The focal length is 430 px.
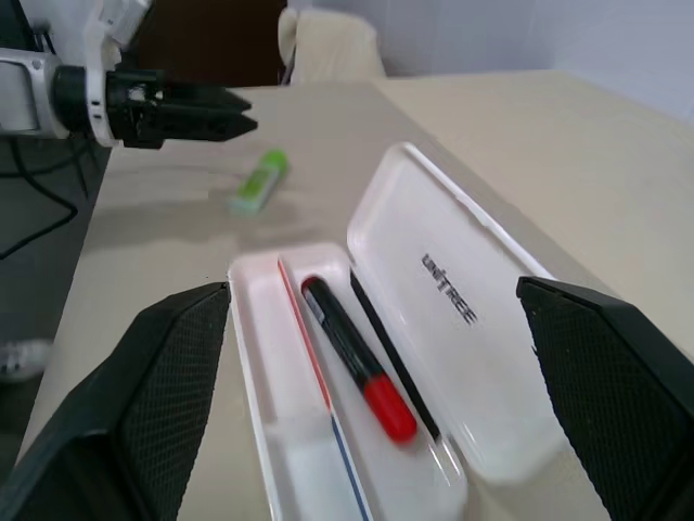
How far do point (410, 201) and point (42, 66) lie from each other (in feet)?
0.866

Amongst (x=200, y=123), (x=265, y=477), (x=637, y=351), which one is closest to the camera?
(x=637, y=351)

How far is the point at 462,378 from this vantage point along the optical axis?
225mm

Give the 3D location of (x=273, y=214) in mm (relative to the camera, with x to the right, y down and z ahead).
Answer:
(-64, -43, 406)

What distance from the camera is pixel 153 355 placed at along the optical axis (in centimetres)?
6.5

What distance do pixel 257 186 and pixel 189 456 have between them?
1.213 ft

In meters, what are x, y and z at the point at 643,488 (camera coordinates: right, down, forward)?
(0.044, 0.034, 0.062)

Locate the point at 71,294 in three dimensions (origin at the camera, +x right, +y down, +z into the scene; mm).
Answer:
(-199, 26, 311)

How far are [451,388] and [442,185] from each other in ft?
0.372

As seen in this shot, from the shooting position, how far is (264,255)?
1.094 feet

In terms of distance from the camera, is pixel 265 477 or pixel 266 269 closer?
pixel 265 477

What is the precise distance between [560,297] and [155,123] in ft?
1.011

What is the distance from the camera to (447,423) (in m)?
0.233

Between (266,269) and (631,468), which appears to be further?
(266,269)

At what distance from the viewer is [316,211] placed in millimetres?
411

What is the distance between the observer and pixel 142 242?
36.7cm

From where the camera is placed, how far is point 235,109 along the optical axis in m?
0.330

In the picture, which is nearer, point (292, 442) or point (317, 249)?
point (292, 442)

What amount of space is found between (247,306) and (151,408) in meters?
0.247

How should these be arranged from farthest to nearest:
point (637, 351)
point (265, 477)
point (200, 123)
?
point (200, 123), point (265, 477), point (637, 351)

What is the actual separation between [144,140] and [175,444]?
306 mm

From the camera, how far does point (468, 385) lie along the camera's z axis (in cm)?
22.1

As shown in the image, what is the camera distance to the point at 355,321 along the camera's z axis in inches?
11.81
